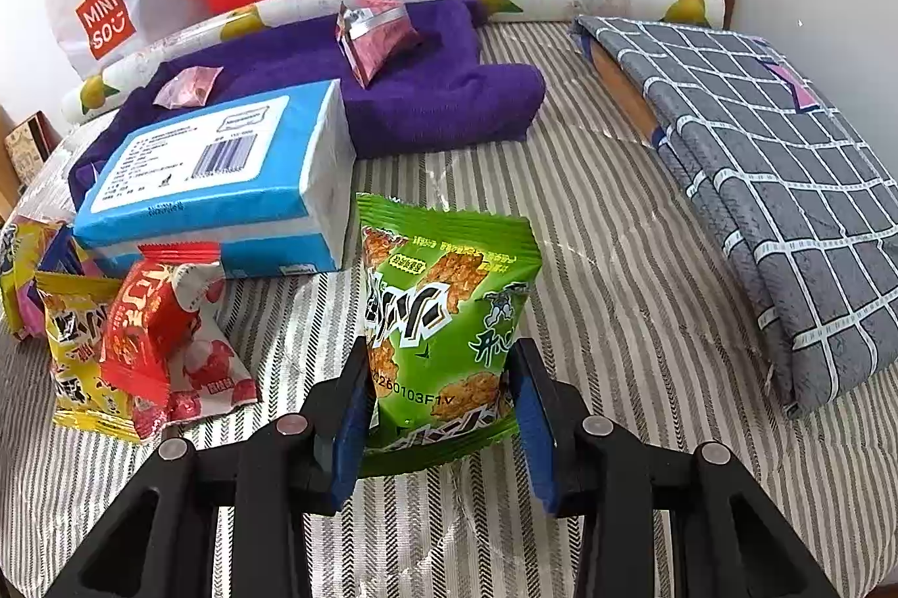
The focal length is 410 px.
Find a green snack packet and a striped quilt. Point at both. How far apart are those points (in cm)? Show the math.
Green snack packet: at (449, 276), depth ≈ 8.8 cm
Striped quilt: at (442, 558), depth ≈ 10.6 cm
Gap in the image plane ≈ 9.8 cm
Depth gap = 10.6 - 8.8 = 1.8 cm
Total distance = sqrt(gap in the image plane^2 + depth gap^2) = sqrt(9.8^2 + 1.8^2) = 10.0 cm
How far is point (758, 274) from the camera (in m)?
0.14
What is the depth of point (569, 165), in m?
0.22
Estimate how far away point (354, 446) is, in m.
0.08
